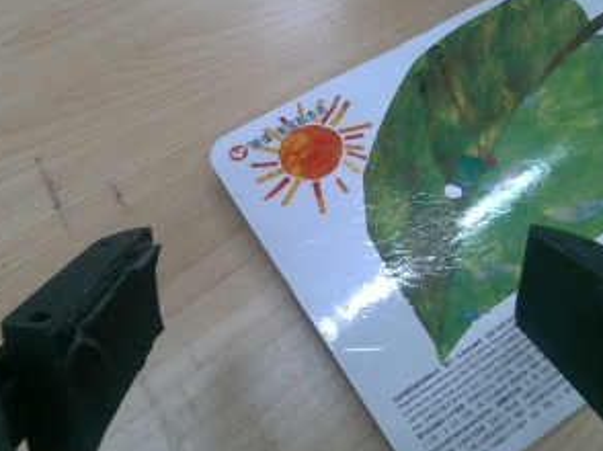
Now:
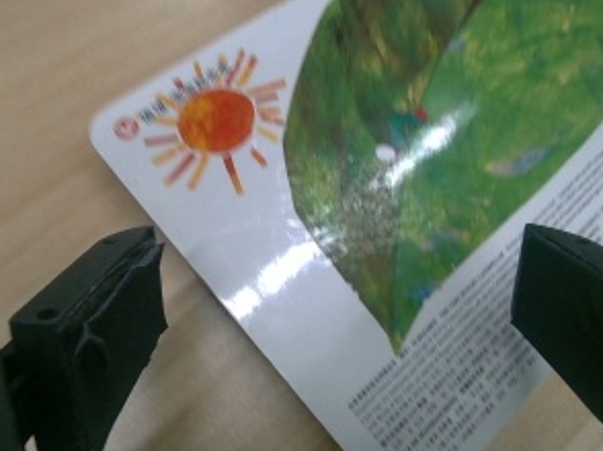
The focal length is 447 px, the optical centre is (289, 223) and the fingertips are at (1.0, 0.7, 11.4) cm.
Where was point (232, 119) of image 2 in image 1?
[323, 152]
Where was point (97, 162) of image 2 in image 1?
[214, 179]
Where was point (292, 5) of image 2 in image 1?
[385, 60]
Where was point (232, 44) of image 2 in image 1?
[331, 91]
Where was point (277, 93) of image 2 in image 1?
[364, 133]
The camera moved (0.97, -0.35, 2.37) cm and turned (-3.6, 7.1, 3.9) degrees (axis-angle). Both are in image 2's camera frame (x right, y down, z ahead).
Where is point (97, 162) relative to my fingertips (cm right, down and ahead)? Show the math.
Match in image 1: (214, 179)
Lens distortion: small
Corrected for the turn = (214, 179) rotated by (3.6, -7.1, -3.9) degrees = (151, 156)
Disparity in x = 151 - 97 = 54 px
Pixels from centre = 151 - 289 = -138 px
Depth = (focal length × move right - pixels from centre × move ahead) / disparity = (447 × 0.97 - (-138) × 2.37) / 54 = (433.59 - (-327.06)) / 54 = 760.65 / 54 = 14.1 cm
Right of the camera = (x - centre x) × depth / focal length = (97 - 289) × 14.1 / 447 = -6.1 cm
Down from the camera = (y - centre y) × depth / focal length = (162 - 223) × 14.1 / 447 = -1.9 cm
Offset = (right, down, depth) - fingertips = (-6.1, -1.9, 14.1) - (1.0, 0.7, 11.4) = (-7.1, -2.6, 2.7) cm
Would the fingertips close on that exact spot? no
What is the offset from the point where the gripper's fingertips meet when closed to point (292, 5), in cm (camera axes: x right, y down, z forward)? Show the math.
Match in image 1: (385, 60)
Lens distortion: small
Corrected for the turn = (385, 60) rotated by (3.6, -7.1, -3.9) degrees = (318, 26)
Disparity in x = 318 - 292 = 26 px
Pixels from centre = 318 - 289 = 29 px
Depth = (focal length × move right - pixels from centre × move ahead) / disparity = (447 × 0.97 - 29 × 2.37) / 26 = (433.59 - 68.73) / 26 = 364.86 / 26 = 14.0 cm
Right of the camera = (x - centre x) × depth / focal length = (292 - 289) × 14.0 / 447 = 0.1 cm
Down from the camera = (y - centre y) × depth / focal length = (5 - 223) × 14.0 / 447 = -6.8 cm
Offset = (right, down, depth) - fingertips = (0.1, -6.8, 14.0) - (1.0, 0.7, 11.4) = (-0.9, -7.5, 2.6) cm
Would the fingertips close on that exact spot? no
